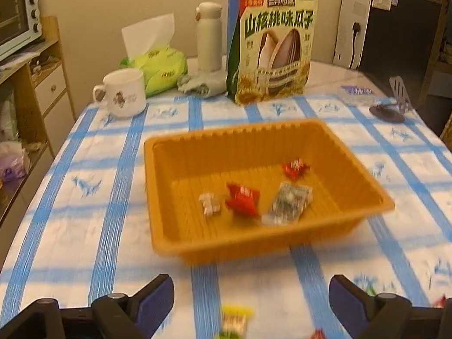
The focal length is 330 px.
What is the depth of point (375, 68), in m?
1.053
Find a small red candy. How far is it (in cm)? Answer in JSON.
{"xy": [295, 169], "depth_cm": 48.0}
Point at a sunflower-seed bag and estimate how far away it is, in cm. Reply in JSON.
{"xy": [276, 45], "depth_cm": 61.3}
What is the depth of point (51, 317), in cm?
7.5
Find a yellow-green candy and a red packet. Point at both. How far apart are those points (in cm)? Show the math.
Yellow-green candy: at (233, 325), depth ≈ 29.8 cm
Red packet: at (242, 200), depth ≈ 40.1 cm
Offset across the image ≈ 12.1 cm
Depth offset = 40.1 - 29.8 = 10.3 cm
Distance = √(offset across the image² + depth offset²) = √(12.1² + 10.3²) = 15.9 cm
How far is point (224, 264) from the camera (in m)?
0.364
